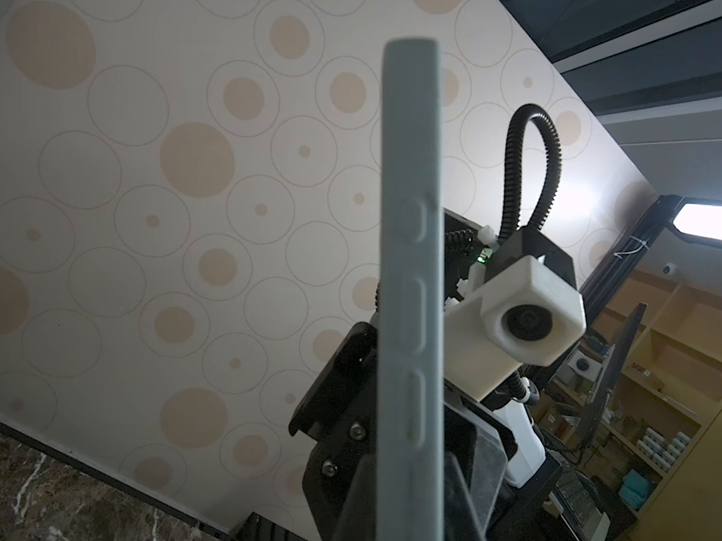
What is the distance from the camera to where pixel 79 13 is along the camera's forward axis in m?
0.571

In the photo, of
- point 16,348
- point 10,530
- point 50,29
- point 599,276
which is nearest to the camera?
point 10,530

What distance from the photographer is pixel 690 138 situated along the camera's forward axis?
205.3cm

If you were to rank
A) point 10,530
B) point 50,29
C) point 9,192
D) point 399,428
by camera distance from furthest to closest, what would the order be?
point 9,192
point 50,29
point 10,530
point 399,428

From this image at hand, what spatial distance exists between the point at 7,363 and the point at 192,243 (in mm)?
312

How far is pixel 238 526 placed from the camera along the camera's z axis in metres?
0.775

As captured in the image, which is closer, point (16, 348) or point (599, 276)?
point (16, 348)

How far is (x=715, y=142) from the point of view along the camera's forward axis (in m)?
1.931

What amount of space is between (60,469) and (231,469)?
0.801 feet

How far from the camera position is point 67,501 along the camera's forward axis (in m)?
0.586

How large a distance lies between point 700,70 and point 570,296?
9.798ft

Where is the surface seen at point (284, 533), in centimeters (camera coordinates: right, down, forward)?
(-13.3, 44.7, 77.2)

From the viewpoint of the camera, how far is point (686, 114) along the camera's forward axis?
1954 mm

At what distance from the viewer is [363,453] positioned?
0.181 m

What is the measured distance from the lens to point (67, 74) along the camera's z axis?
586 mm

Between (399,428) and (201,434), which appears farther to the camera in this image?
(201,434)

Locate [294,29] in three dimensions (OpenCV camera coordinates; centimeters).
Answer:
(-9.8, -34.4, 60.2)

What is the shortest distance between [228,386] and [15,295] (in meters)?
0.328

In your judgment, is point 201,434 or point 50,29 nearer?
point 50,29

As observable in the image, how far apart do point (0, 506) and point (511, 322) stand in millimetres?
657

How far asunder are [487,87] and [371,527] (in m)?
0.705

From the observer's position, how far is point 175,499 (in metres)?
0.747

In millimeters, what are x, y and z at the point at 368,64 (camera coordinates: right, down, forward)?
(14, -310, 623)
